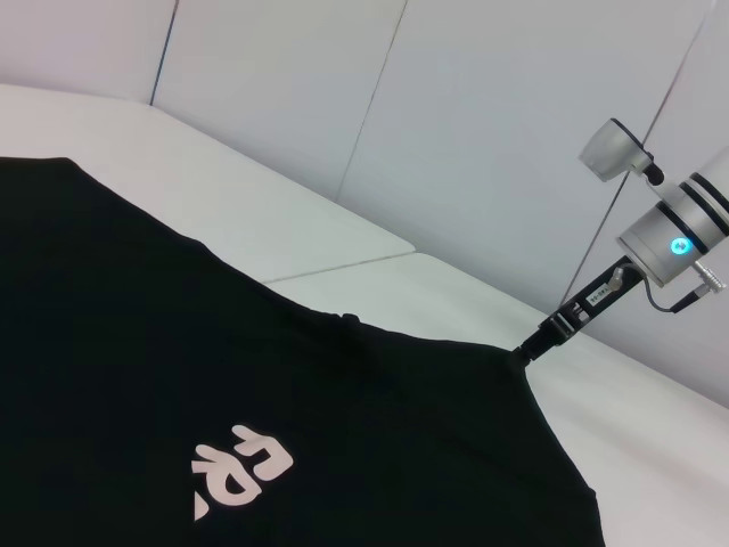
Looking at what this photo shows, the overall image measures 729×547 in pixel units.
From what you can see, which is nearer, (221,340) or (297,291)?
(221,340)

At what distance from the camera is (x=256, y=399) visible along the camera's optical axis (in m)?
0.476

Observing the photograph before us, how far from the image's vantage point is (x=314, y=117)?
1.057 meters

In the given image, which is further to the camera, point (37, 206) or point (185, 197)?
point (185, 197)

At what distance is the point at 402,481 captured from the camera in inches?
17.64

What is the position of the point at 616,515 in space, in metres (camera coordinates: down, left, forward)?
(0.173, -0.188, 0.508)

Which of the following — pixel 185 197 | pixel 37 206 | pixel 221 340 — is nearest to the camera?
pixel 221 340

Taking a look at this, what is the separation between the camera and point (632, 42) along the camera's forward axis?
32.92 inches

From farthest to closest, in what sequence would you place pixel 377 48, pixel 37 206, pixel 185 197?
pixel 377 48
pixel 185 197
pixel 37 206

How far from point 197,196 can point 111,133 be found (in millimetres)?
201

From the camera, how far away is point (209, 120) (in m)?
1.148

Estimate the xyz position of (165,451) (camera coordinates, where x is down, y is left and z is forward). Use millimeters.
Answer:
(98, 107, 393)

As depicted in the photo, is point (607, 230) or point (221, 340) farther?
point (607, 230)

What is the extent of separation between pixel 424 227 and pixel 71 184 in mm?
488

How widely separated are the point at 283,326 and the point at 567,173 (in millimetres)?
487

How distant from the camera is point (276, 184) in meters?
1.031

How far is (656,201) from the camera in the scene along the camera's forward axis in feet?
2.800

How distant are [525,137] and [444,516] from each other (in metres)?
0.611

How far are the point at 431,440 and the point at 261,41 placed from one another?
770 mm

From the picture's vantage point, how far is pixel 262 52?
1076 millimetres

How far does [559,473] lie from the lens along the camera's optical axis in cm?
53.0

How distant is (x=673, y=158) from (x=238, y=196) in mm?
539

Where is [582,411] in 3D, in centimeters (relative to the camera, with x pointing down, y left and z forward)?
(12.8, -21.5, 66.5)
